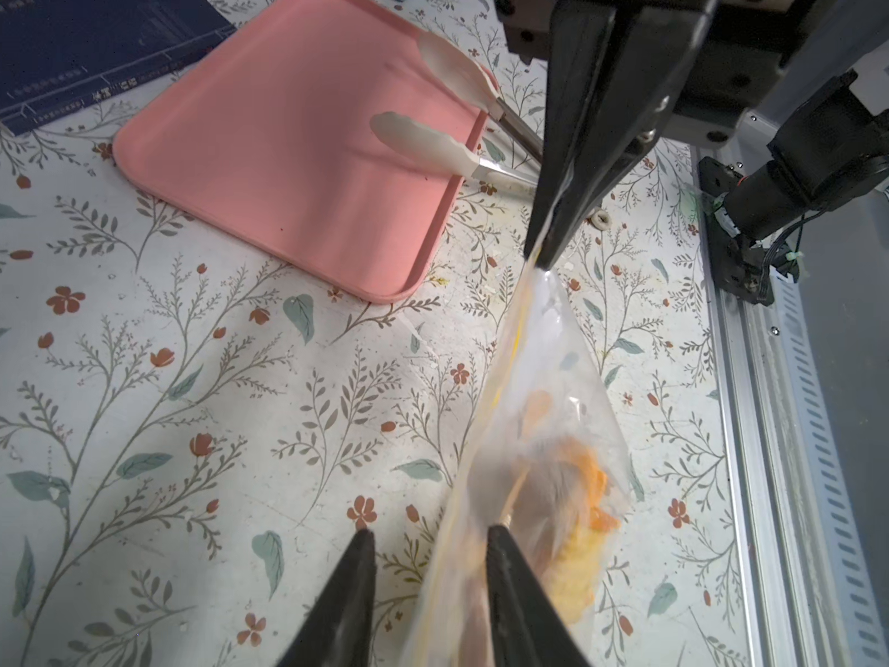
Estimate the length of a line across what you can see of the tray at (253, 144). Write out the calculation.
Real size ≈ 22.2 cm
Opposite edges: (198, 66), (455, 194)
Apparent size = √((455 - 198)² + (194 - 66)²) = 287 px
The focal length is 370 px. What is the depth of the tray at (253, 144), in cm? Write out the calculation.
Distance from the camera = focal length · real size / apparent size = 370 · 22.2 / 287 = 28.6 cm
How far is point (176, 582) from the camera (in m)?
0.17
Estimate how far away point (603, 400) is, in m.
0.28
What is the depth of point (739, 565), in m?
0.27
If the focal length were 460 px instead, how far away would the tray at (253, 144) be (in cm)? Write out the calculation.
Distance from the camera = focal length · real size / apparent size = 460 · 22.2 / 287 = 35.6 cm
